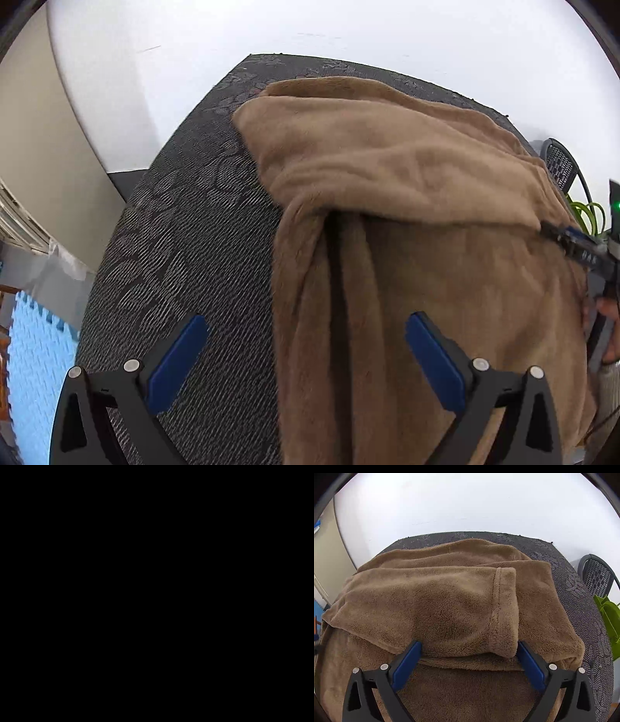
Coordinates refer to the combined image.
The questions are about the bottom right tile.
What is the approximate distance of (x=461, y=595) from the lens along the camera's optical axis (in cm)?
12.2

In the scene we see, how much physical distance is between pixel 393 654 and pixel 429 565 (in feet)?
0.57

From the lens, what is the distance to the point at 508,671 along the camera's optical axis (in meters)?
0.10

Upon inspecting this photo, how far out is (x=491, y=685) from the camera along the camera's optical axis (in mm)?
88

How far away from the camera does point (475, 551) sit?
22.5 centimetres

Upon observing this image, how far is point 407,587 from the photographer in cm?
13.2

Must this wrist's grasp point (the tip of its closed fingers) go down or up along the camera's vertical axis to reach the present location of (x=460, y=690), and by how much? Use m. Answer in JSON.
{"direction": "down", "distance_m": 0.037}

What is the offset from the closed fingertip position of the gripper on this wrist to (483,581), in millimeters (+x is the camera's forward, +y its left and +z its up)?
(5, -16, 66)

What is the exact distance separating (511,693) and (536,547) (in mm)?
421

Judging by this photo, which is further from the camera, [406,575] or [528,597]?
[406,575]

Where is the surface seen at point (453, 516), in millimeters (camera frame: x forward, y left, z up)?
(390, 63, 384)

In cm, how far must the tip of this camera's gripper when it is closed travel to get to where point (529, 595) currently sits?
9.3

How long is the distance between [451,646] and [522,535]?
20.32 inches

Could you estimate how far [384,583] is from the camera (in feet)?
0.49

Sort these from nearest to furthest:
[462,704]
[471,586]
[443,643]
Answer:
[462,704] < [443,643] < [471,586]

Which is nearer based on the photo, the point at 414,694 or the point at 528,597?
the point at 414,694

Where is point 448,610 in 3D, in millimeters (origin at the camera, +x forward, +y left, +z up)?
(117, 20, -3)

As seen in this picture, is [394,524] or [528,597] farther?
[394,524]

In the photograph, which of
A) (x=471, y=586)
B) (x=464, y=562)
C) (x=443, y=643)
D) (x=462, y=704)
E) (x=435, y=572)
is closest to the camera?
(x=462, y=704)

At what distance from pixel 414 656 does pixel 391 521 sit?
2.287 ft

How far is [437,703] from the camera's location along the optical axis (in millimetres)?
76

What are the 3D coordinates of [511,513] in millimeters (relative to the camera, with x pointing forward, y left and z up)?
(333, -169, 372)

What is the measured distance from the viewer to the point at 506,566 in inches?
6.76

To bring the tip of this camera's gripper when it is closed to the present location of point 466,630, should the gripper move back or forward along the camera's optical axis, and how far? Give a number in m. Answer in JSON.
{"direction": "back", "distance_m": 0.022}

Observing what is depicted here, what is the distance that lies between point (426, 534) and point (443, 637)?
0.56 m

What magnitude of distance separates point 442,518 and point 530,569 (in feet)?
1.50

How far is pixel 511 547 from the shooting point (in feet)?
0.69
